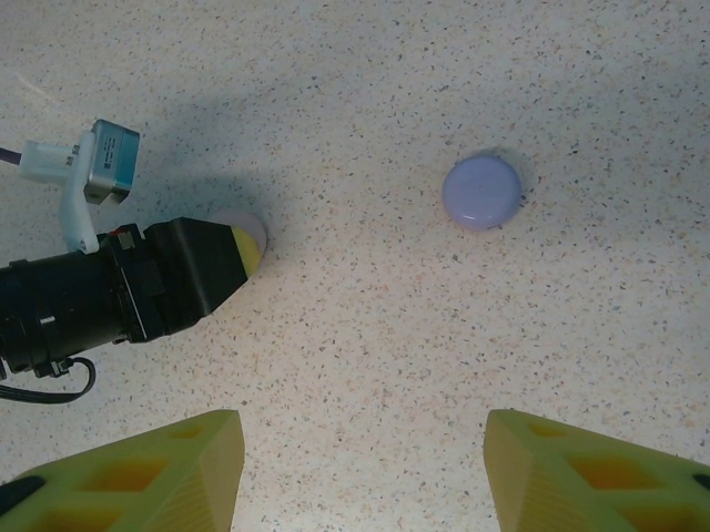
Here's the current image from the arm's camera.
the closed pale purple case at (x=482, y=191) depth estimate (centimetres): 27.2
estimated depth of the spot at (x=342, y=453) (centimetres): 28.4
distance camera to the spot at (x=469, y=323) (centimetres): 27.7
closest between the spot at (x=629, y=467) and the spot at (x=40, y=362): spot at (x=629, y=467)
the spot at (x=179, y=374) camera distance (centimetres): 33.6
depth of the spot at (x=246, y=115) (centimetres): 36.9
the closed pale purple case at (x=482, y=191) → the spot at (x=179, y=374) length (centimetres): 26.0
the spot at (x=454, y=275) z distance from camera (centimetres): 28.7
